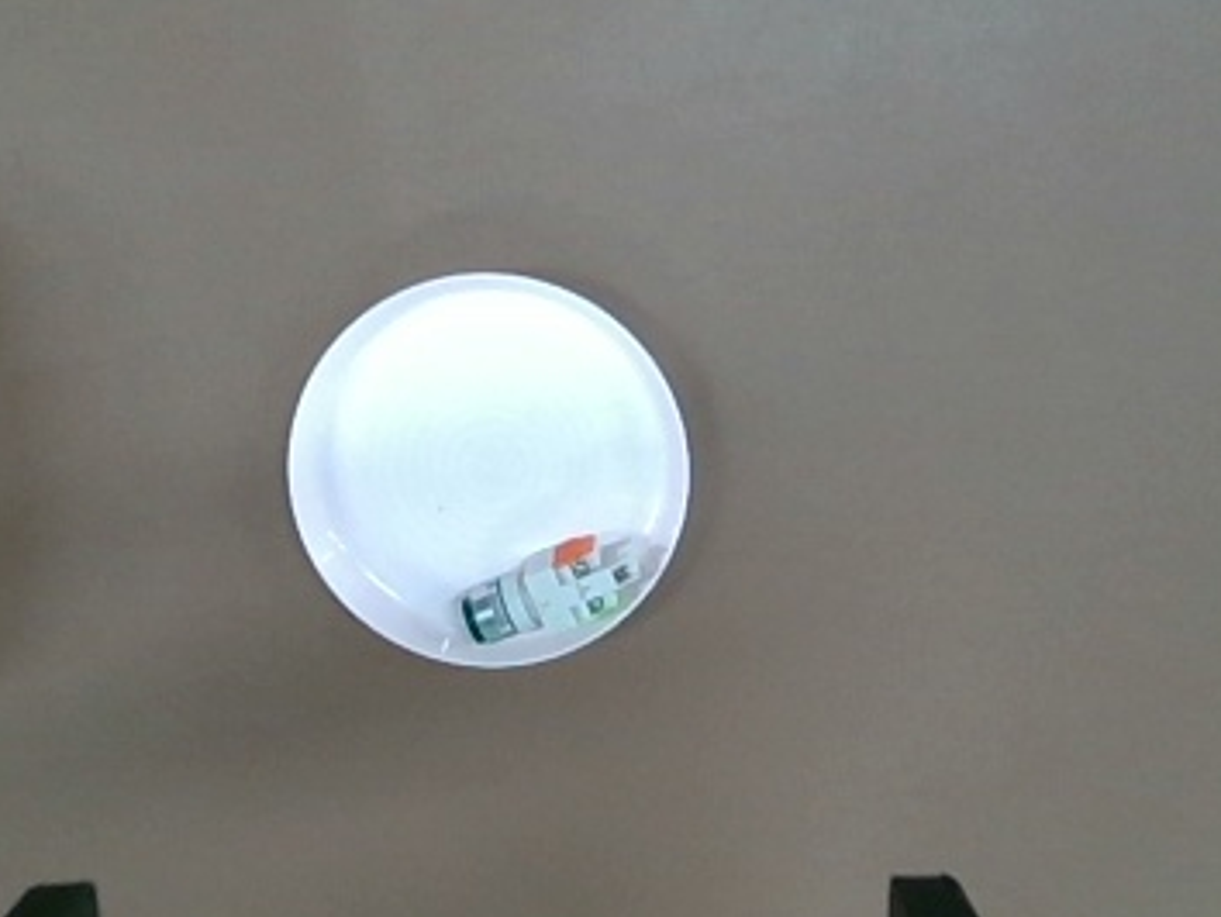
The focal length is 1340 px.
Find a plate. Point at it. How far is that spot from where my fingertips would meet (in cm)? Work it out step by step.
Where the fingertips would meet: at (495, 901), depth ≈ 16.4 cm
Plate: at (477, 415), depth ≈ 62.2 cm
Ahead = object depth − fingertip depth = 62.2 − 16.4 = 45.8 cm
Right of the fingertips ≈ -3.8 cm
Down from the fingertips ≈ -6.0 cm
Straight-line distance = √(ahead² + right² + down²) = √(45.8² + (-3.8)² + (-6.0)²) = 46.3 cm
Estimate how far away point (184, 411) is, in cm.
63.2
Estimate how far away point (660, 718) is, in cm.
64.4
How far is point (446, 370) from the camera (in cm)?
61.9
